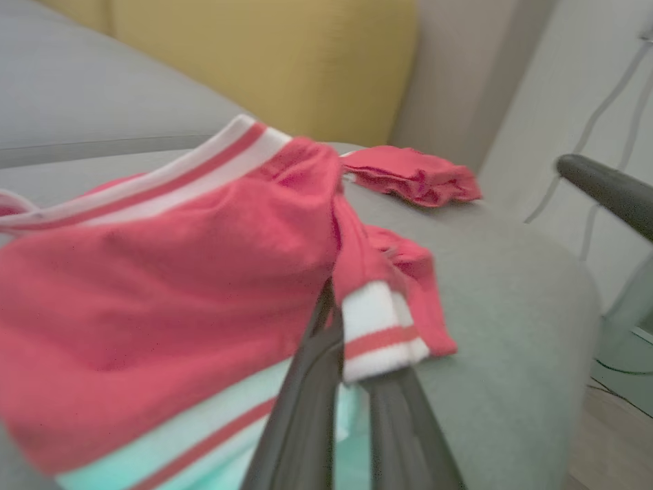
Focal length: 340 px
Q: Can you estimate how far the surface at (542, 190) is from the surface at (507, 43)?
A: 36.8 centimeters
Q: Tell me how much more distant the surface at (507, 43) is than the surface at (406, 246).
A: 41.1 centimeters
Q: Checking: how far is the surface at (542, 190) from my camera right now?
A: 83.7 centimeters
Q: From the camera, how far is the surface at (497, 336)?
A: 25.4 centimeters
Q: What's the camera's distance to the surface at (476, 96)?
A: 73.5 centimeters
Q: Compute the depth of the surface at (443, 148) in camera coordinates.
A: 81.4 centimeters
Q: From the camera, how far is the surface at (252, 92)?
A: 79.9 centimeters
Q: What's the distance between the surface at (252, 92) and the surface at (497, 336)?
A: 75.6 centimeters
